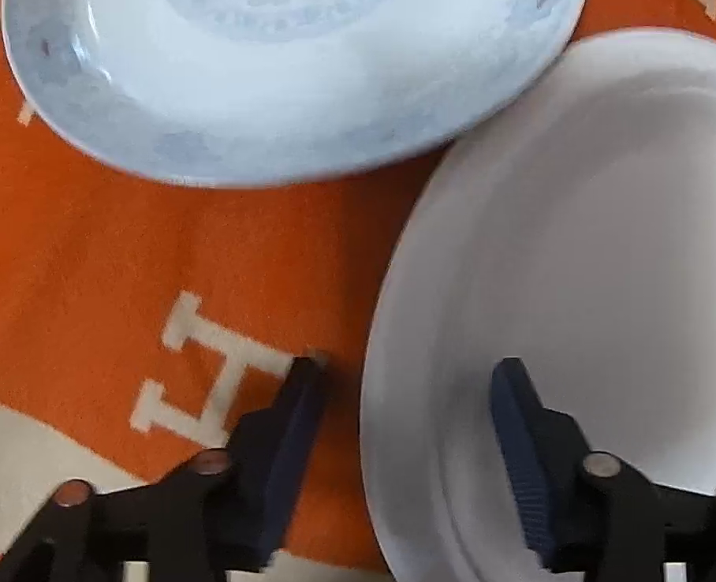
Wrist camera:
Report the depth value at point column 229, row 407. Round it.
Around 12 centimetres.
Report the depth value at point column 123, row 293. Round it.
Around 12 centimetres.
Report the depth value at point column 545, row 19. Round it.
Around 11 centimetres.
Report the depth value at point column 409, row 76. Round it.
Around 12 centimetres.
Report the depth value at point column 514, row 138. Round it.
Around 11 centimetres.
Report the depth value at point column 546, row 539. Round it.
Around 7 centimetres.
